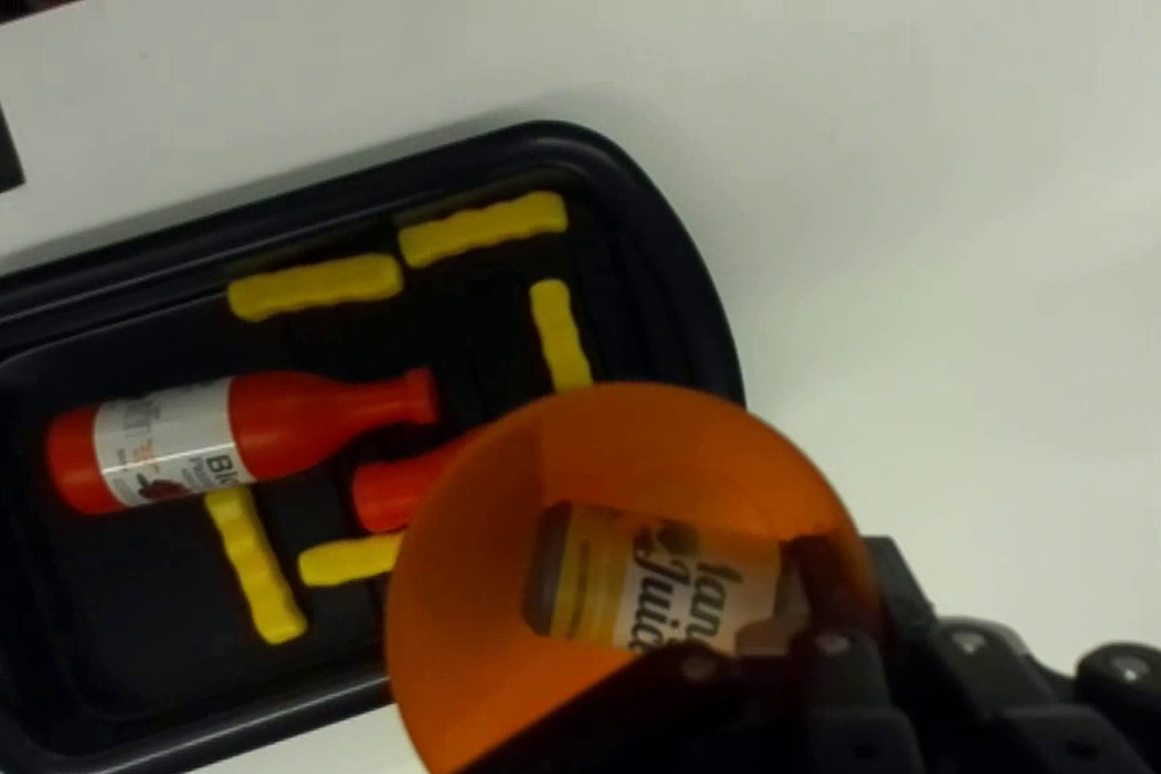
Operator: Which way does the black tray at (x=107, y=678) have to go in the picture to reach the juice label at (x=165, y=447)? Up or down?
Robot: up
Operator: Estimate the width of the juice label at (x=165, y=447): is it below 2 inches?
Robot: yes
Operator: Tell me which way the black tray at (x=107, y=678) should move sideways to be centred in the frame.
Robot: right
Operator: Right or left? Which way must the juice label at (x=165, y=447) be moved for it to appear horizontally centred in the photo?
Robot: right
